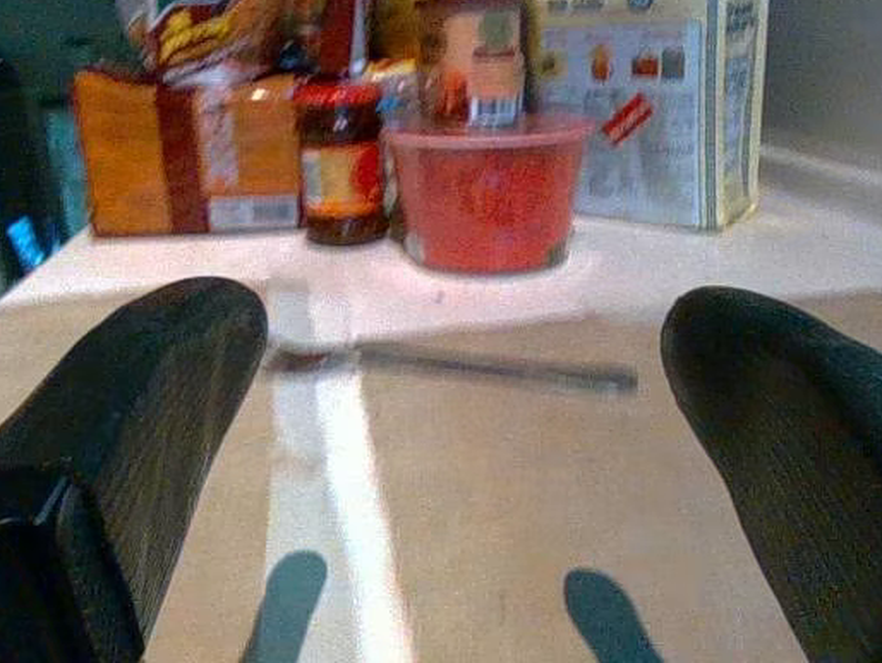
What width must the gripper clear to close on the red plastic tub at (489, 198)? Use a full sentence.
To grasp the red plastic tub at (489, 198), the gripper must open about 9.7 centimeters.
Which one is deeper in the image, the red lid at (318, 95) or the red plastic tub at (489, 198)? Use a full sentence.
Of the pair the red plastic tub at (489, 198) and the red lid at (318, 95), the one farther out is the red lid.
